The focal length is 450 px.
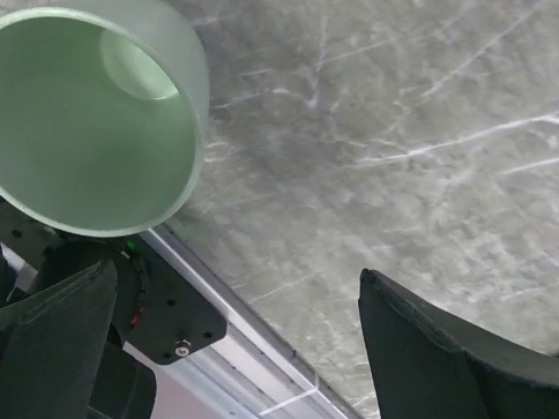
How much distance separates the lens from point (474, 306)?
334mm

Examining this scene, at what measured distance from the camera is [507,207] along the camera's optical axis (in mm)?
287

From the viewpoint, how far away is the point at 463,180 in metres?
0.28

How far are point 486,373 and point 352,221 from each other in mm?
223

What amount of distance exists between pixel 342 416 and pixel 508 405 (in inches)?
14.86

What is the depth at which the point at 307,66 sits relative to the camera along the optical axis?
0.777ft

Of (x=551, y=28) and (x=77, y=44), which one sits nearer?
(x=77, y=44)

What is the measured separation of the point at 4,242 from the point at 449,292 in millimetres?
304

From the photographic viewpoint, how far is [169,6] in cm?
21.1

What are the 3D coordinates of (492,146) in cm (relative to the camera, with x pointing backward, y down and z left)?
(-26.4, -3.6, -12.1)

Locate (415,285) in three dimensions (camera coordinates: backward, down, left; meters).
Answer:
(-0.321, 0.054, -0.095)

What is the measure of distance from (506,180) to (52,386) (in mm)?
265

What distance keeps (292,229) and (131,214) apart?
14.2 cm

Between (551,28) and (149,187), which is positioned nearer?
(149,187)

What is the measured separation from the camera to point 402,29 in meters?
0.23

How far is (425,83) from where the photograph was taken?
0.24 metres

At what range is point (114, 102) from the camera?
0.753ft

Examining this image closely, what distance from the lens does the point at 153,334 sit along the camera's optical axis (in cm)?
32.7

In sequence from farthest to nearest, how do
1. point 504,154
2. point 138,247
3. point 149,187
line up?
point 138,247 > point 504,154 > point 149,187

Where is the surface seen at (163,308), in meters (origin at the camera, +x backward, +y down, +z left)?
(-0.315, 0.070, 0.083)

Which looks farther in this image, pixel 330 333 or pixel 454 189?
pixel 330 333

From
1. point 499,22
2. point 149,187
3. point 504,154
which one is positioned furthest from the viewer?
point 504,154

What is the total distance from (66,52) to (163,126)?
53 mm
